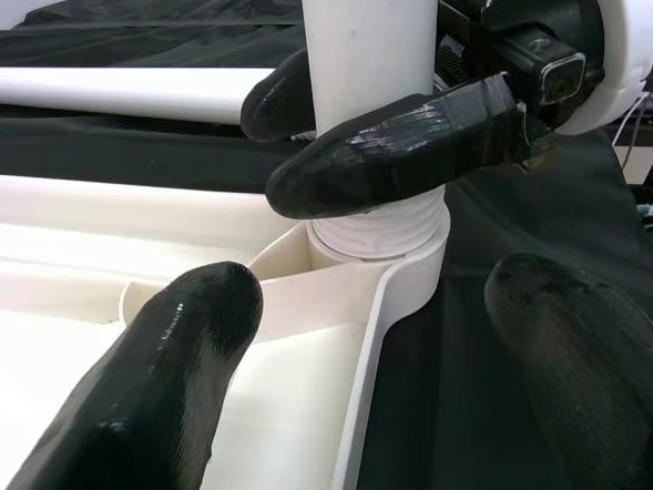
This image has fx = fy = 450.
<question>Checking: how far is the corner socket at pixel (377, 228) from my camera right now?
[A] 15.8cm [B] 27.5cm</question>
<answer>[A]</answer>
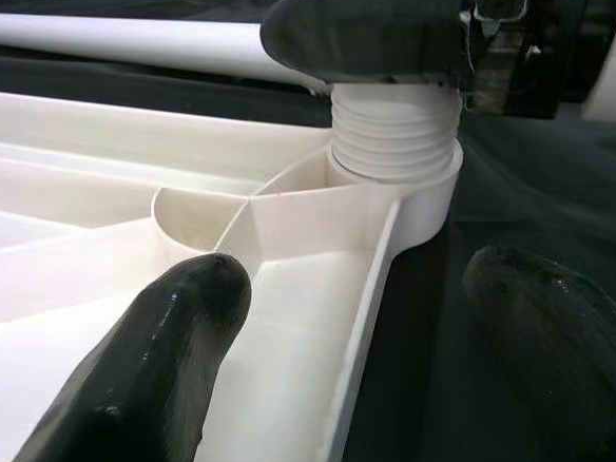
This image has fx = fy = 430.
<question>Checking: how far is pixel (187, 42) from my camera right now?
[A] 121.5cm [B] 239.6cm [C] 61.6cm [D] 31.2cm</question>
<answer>[D]</answer>
